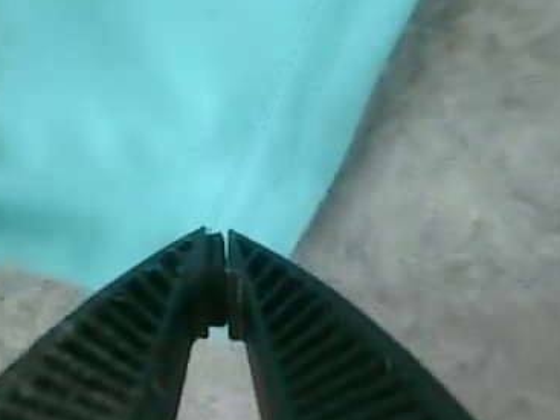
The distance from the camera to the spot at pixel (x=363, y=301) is 19.2 cm.
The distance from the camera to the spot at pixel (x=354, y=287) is 19.0 cm.
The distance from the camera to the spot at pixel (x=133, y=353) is 9.9 cm.
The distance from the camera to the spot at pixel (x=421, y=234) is 18.1 cm.
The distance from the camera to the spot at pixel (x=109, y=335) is 10.2 cm.
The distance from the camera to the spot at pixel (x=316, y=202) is 17.5 cm.
